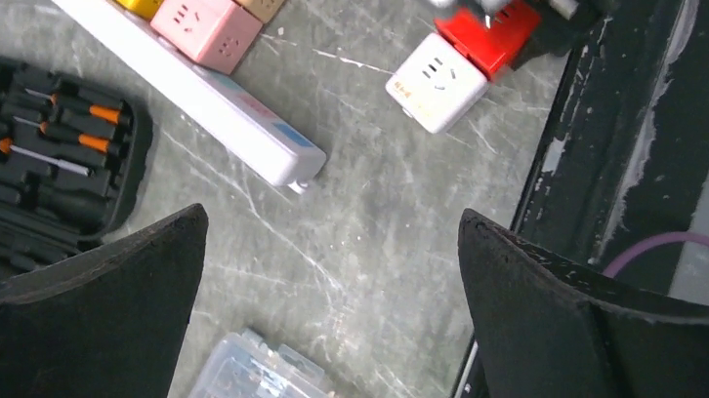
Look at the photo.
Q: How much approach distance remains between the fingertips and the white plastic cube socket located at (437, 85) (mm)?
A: 165 mm
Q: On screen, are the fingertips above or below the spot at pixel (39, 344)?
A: above
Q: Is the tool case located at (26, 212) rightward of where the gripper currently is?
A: no
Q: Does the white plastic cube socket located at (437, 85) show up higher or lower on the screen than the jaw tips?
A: higher
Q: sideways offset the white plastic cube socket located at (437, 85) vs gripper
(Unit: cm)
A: 7.0 cm right
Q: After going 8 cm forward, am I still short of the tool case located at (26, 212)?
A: yes
